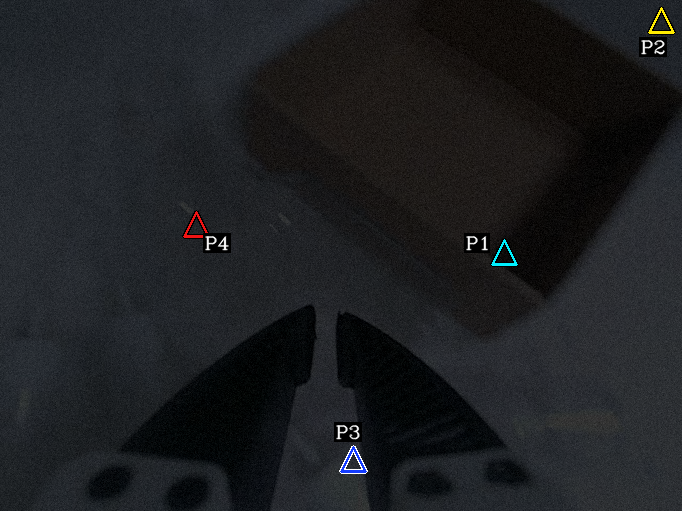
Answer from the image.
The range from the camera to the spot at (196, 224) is 26.4 centimeters.
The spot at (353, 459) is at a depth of 23.1 centimeters.
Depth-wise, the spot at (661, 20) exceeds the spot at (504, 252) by 11.7 centimeters.
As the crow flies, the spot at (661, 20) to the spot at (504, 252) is 29.6 centimeters.
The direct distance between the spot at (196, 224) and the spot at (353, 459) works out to 14.7 centimeters.
